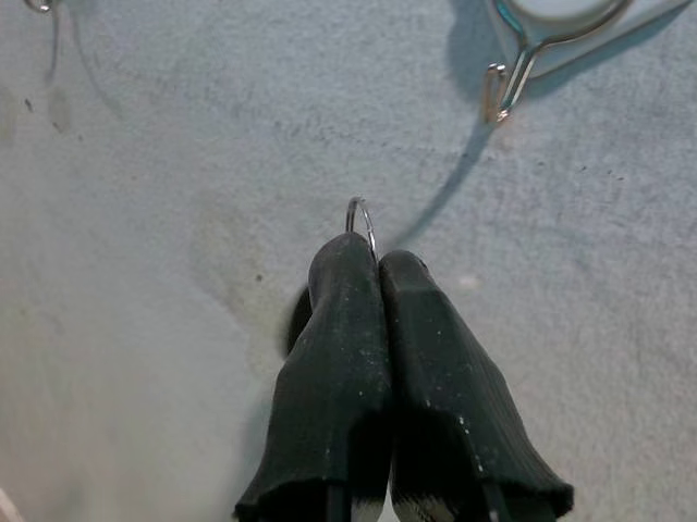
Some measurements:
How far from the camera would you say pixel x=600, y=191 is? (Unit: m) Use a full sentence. Pixel x=600, y=191 appears at a camera distance of 0.118 m.
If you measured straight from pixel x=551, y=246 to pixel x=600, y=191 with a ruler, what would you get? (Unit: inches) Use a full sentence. The 3D distance between pixel x=551, y=246 and pixel x=600, y=191 comes to 0.8 in.
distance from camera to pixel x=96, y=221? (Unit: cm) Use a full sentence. In this image, the depth of pixel x=96, y=221 is roughly 28.7 cm.
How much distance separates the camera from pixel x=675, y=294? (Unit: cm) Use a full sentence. Pixel x=675, y=294 has a depth from the camera of 11.5 cm.
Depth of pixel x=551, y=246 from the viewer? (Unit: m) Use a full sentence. Along the camera's viewing axis, pixel x=551, y=246 is 0.130 m out.
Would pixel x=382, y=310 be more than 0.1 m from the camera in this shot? Nope.
